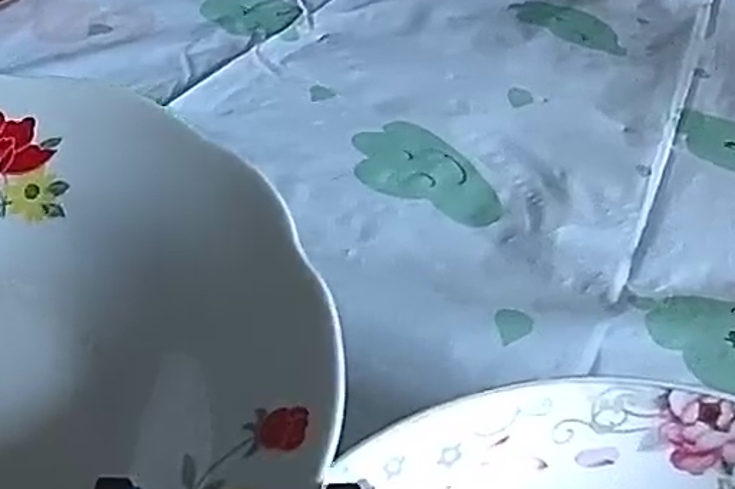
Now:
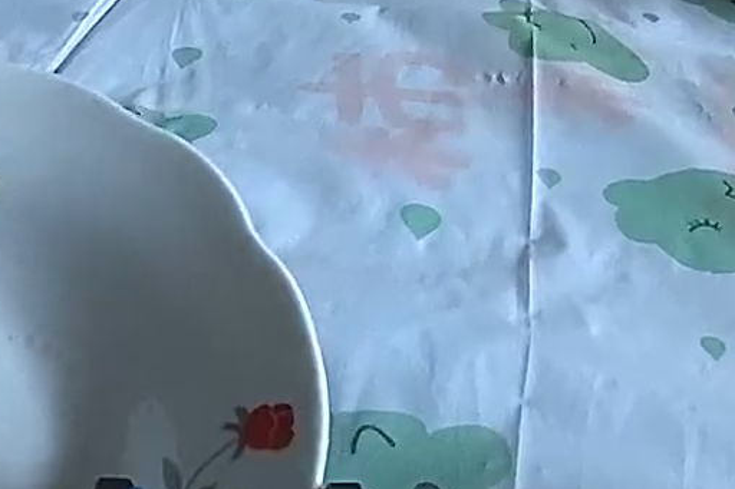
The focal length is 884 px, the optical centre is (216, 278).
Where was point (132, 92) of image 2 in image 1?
[727, 281]
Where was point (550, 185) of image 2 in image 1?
out of view
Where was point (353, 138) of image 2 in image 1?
out of view
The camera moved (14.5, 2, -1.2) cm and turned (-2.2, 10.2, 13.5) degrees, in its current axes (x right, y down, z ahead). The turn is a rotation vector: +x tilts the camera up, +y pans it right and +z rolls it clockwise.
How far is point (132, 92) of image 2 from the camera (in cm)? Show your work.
In image 1: (727, 281)
Lens distortion: too large to triangulate
Estimated depth ≈ 29.3 cm
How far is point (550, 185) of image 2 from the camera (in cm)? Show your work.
In image 1: out of view, so can't triangulate
Estimated depth ≈ 24.2 cm
